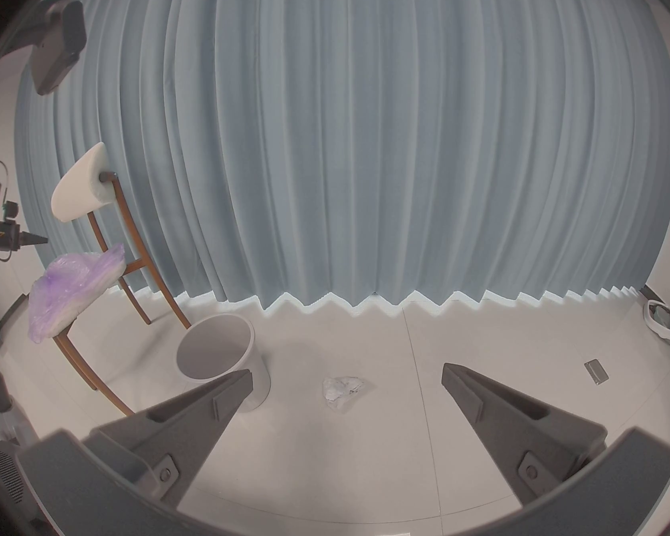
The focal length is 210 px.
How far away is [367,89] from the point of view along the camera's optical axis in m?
0.497

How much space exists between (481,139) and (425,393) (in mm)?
810

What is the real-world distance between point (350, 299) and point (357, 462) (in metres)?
0.584

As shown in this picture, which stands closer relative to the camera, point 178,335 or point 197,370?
point 197,370

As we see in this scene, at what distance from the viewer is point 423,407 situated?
0.497 meters

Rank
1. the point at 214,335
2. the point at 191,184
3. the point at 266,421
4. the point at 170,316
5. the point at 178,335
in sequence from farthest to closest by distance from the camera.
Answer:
1. the point at 170,316
2. the point at 178,335
3. the point at 191,184
4. the point at 214,335
5. the point at 266,421

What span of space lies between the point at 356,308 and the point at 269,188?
60.2cm

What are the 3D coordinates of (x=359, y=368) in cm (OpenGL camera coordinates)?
(7.9, -33.5, -64.2)

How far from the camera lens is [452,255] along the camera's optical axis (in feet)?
2.283

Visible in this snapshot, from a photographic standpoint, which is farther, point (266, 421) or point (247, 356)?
point (266, 421)

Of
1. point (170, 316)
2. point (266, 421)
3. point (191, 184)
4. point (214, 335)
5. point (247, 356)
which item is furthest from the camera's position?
point (170, 316)

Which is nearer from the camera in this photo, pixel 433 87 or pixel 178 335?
pixel 433 87

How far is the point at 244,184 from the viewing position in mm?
663

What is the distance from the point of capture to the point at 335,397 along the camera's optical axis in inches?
20.03

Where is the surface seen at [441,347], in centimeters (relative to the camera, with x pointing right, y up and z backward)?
(38.8, -29.1, -67.1)

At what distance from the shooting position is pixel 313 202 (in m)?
0.723

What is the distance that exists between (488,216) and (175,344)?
137.4cm

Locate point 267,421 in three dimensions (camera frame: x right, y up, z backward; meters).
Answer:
(-0.202, -0.443, -0.500)

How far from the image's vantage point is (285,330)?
2.662 ft

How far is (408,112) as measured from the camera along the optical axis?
0.489 m

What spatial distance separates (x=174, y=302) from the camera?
68.9 centimetres

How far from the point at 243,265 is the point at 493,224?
104.6cm

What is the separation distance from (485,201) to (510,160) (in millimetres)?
177
